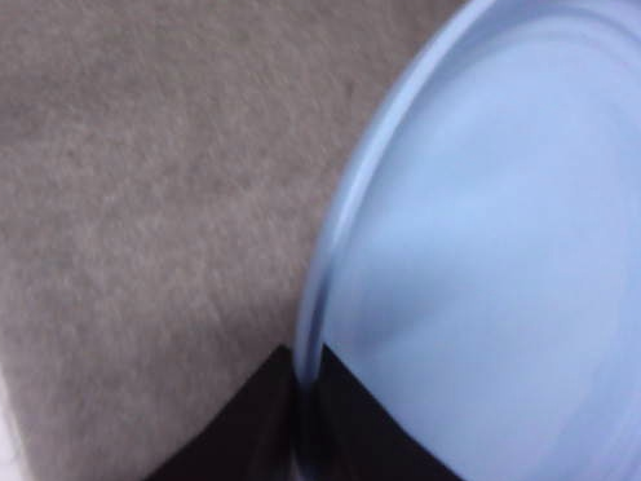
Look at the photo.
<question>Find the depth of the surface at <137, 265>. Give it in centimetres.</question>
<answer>approximately 18.8 centimetres</answer>
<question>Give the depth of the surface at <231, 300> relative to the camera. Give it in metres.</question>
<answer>approximately 0.199 metres</answer>
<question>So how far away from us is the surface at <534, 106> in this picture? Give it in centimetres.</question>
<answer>approximately 14.1 centimetres</answer>
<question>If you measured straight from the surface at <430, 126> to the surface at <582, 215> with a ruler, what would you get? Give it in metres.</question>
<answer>approximately 0.062 metres</answer>
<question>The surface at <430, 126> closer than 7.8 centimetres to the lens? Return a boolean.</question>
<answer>false</answer>
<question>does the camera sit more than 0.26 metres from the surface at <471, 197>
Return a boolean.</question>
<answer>false</answer>
